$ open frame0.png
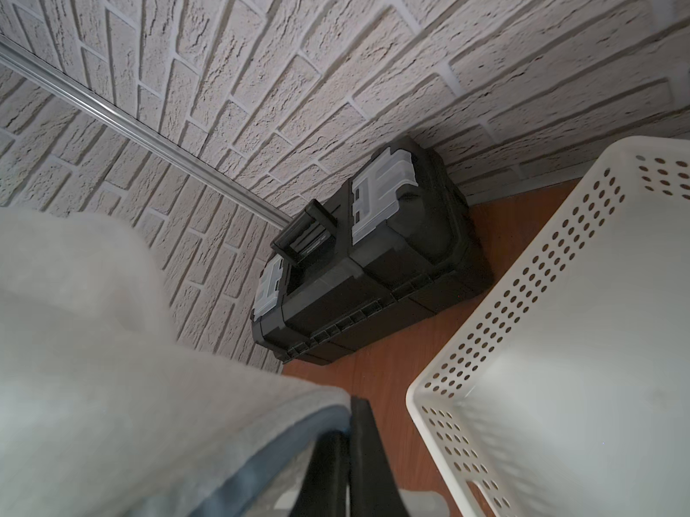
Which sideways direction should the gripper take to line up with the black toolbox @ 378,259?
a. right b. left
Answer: a
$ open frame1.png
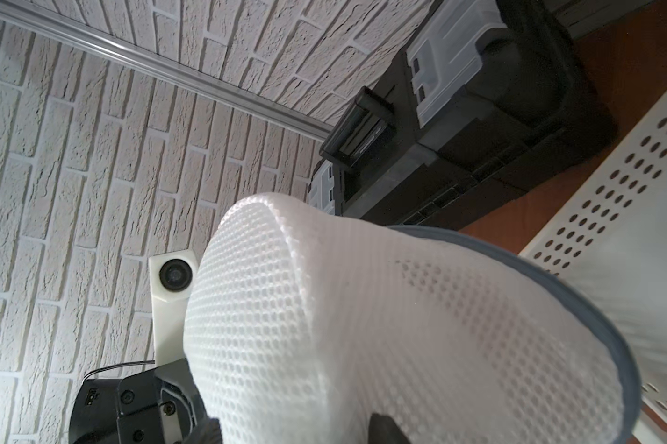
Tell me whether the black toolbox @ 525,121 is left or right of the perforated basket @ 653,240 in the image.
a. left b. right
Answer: a
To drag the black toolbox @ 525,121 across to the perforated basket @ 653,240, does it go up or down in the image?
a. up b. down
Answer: b
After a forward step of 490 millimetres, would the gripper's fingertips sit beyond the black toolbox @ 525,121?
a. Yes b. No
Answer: a
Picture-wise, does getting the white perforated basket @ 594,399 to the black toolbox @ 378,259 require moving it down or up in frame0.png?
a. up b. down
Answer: a
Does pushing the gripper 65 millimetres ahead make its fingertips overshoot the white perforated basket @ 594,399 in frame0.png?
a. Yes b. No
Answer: b
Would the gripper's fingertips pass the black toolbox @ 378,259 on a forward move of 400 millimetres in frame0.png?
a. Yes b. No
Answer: a
